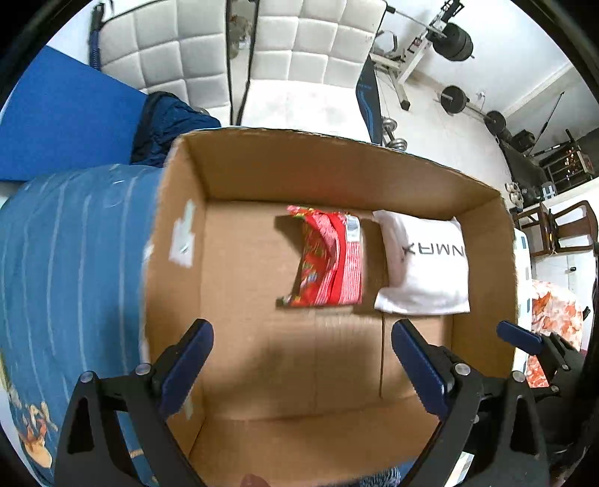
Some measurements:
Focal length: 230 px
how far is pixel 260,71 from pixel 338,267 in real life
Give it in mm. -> roughly 745 mm
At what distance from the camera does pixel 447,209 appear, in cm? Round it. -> That's 24 cm.
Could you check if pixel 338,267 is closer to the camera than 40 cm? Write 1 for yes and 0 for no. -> 1
